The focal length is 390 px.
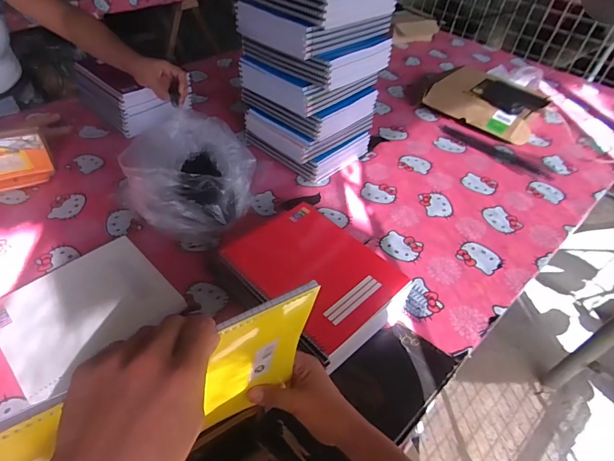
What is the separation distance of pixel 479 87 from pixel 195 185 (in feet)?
3.085

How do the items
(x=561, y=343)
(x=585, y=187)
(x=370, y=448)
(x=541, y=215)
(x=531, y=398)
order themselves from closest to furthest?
1. (x=370, y=448)
2. (x=541, y=215)
3. (x=585, y=187)
4. (x=531, y=398)
5. (x=561, y=343)

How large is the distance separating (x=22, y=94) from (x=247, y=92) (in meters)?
0.707

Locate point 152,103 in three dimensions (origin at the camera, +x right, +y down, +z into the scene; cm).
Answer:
(-39.9, -32.6, 98.1)

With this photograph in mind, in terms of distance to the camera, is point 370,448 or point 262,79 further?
point 262,79

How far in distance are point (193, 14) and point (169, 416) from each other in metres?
2.720

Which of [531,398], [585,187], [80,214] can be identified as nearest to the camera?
[80,214]

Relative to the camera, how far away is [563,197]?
0.987 m

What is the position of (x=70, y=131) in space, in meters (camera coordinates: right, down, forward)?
(-0.629, -0.263, 0.998)

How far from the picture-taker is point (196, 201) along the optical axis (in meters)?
0.761

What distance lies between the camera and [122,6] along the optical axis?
2.065 metres

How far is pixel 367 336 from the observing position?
663 mm

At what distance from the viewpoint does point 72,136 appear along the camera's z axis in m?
0.994

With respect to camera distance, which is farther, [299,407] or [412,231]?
[412,231]

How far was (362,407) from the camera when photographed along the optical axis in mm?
579

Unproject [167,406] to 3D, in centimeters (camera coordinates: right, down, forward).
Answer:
(-7.8, 9.8, 21.4)

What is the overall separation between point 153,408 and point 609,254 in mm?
2161

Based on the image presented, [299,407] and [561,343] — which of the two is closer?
[299,407]

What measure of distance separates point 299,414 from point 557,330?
1941 millimetres

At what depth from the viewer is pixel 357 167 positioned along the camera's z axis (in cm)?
100.8

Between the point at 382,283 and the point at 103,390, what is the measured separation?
1.583 feet

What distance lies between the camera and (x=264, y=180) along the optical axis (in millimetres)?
931

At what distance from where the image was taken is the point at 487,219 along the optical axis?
91.6 centimetres
